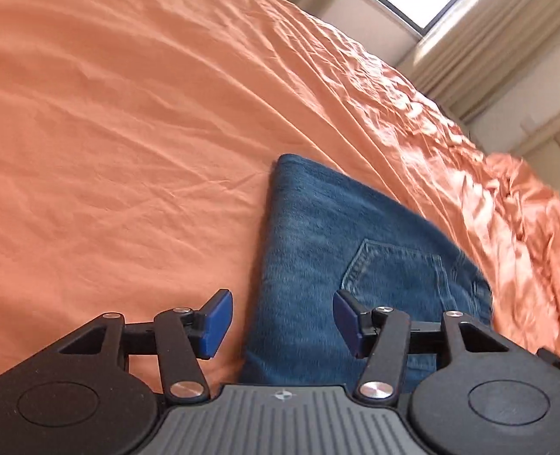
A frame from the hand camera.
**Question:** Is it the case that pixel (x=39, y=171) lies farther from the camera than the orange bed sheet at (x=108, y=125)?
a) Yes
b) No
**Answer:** b

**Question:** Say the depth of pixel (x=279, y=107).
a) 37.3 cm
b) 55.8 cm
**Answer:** a

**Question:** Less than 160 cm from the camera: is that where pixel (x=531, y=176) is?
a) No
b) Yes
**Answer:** b

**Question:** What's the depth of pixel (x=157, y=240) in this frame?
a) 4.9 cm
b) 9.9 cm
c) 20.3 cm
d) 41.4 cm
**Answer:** c

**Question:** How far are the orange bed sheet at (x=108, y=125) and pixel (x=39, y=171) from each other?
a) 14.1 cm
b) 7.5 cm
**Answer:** b

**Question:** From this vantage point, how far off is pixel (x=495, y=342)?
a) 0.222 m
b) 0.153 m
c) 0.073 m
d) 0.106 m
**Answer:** c

